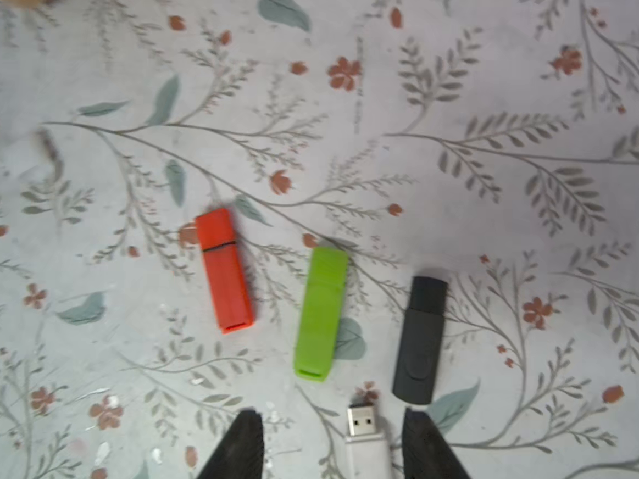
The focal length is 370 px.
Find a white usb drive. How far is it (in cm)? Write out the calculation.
Location: (372, 467)
Edge pixels: (349, 467), (391, 463)
Span in pixels = √((391 − 349)² + (467 − 463)²) = 42 px
Physical span ≈ 2.0 cm
Distance = focal length × physical span ÷ span in pixels = 370 × 2.0 ÷ 42 = 17.6 cm
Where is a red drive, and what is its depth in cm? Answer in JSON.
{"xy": [226, 272], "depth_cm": 18.0}
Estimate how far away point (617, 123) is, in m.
0.18
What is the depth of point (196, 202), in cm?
19.1
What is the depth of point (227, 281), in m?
0.18
